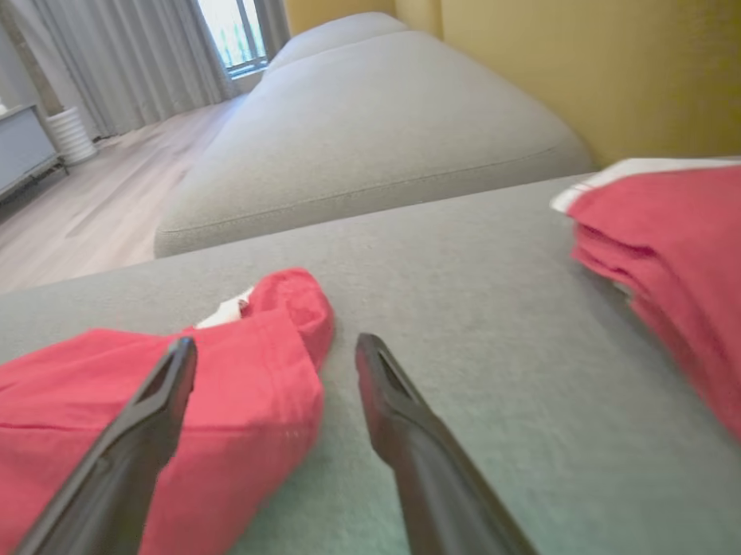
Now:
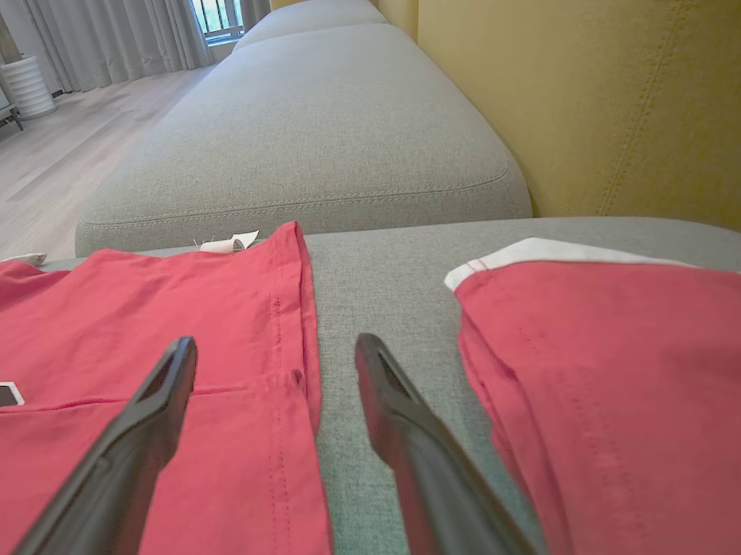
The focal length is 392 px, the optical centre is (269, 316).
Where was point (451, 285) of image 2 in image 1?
[560, 207]
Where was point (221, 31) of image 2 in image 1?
[244, 63]
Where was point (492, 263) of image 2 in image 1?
[598, 183]
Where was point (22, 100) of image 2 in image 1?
[67, 148]
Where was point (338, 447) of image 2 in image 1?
[481, 350]
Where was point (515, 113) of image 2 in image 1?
[565, 86]
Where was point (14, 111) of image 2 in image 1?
[61, 159]
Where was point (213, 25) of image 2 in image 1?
[236, 59]
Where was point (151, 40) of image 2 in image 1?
[179, 80]
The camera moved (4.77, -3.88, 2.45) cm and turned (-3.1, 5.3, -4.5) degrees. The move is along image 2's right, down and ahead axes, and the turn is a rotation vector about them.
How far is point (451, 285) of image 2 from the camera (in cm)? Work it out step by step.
In image 1: (560, 207)
Lens distortion: small
With the camera's turn undone = (560, 207) rotated by (3.1, -5.3, 4.5) degrees = (519, 212)
Disparity in y = 212 - 285 = -73 px
Pixels from centre = 212 - 316 = -104 px
Depth = (focal length * move down - pixels from centre * move ahead) / disparity = (392 * (-3.88) - (-104) * 2.45) / (-73) = (-1520.96 - (-254.8)) / (-73) = -1266.16 / (-73) = 17.3 cm
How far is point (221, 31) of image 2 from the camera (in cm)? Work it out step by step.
In image 1: (244, 63)
Lens distortion: small
With the camera's turn undone = (244, 63) rotated by (3.1, -5.3, 4.5) degrees = (227, 27)
Disparity in x = 227 - 221 = 6 px, too small to triangulate
Depth ~ 307.6 cm
